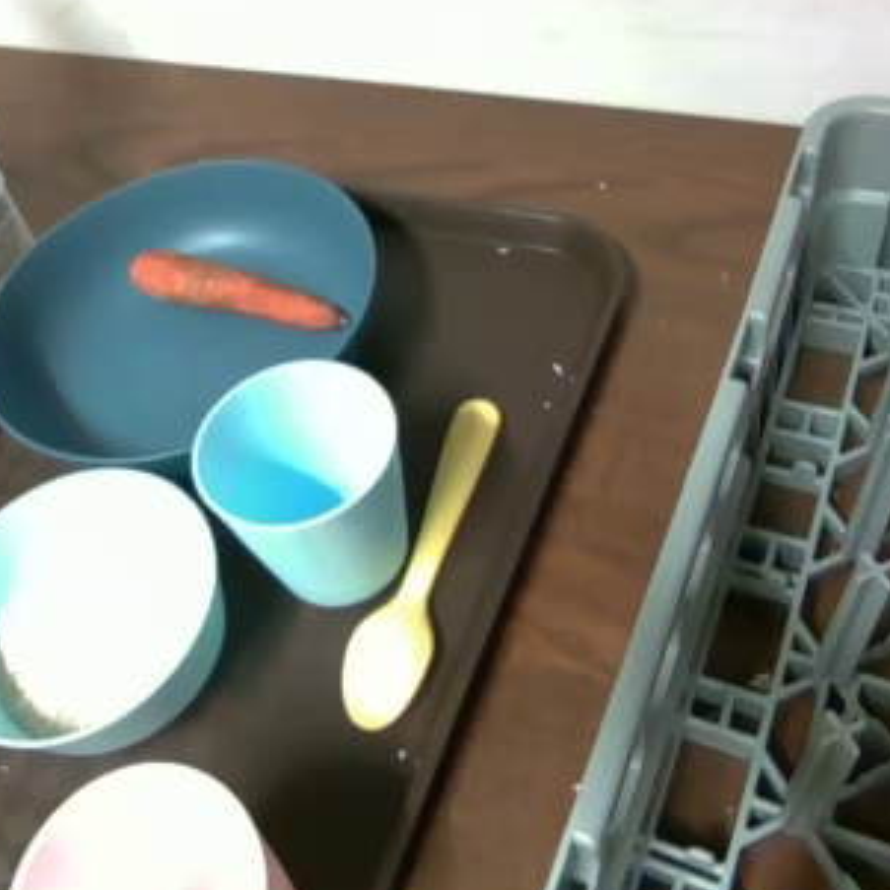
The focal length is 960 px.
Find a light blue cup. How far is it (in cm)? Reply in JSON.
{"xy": [294, 450], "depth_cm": 39.4}
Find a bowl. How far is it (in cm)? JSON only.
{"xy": [110, 362], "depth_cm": 51.2}
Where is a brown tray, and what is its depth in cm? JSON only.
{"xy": [504, 282], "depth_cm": 50.3}
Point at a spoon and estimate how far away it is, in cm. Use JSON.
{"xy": [391, 643], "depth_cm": 38.4}
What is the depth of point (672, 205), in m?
0.52
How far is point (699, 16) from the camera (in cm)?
51.2
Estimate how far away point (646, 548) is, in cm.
39.8
